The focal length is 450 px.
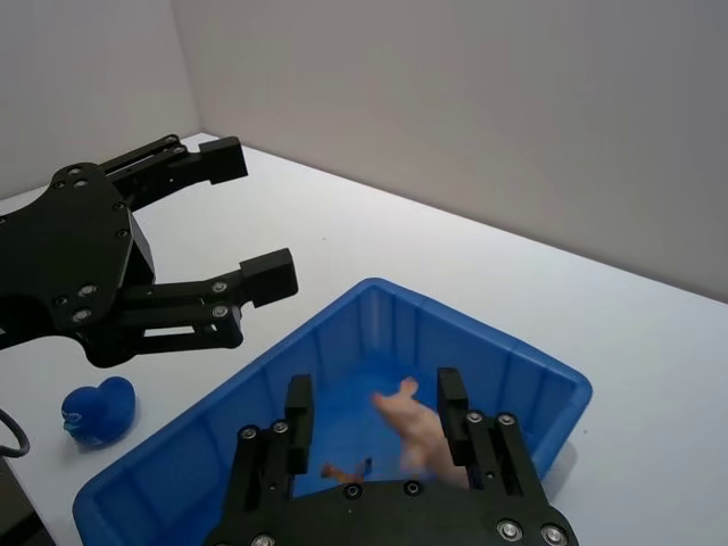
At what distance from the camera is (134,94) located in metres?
0.738

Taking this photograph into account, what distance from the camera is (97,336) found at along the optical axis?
0.142 meters

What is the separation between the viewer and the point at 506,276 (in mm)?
465

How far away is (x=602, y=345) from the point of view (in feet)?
1.266

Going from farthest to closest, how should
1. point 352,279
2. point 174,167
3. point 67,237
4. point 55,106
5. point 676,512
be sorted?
point 55,106, point 352,279, point 676,512, point 174,167, point 67,237

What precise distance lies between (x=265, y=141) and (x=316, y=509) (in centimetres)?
72.1

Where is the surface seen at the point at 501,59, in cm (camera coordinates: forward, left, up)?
(44.7, -14.0, 21.5)

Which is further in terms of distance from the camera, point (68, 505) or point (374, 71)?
point (374, 71)

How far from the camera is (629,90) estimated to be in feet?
1.280

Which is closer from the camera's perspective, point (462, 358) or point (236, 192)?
point (462, 358)

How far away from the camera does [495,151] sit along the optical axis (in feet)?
1.649

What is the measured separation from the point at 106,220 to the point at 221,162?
0.193 ft

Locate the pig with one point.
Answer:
(415, 430)

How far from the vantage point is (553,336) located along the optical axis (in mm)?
397

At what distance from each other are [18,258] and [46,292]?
0.81 inches

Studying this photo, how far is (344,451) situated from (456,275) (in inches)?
8.96

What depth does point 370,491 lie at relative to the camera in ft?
0.359

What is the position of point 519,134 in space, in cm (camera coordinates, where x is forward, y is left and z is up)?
(47.6, -16.8, 14.8)
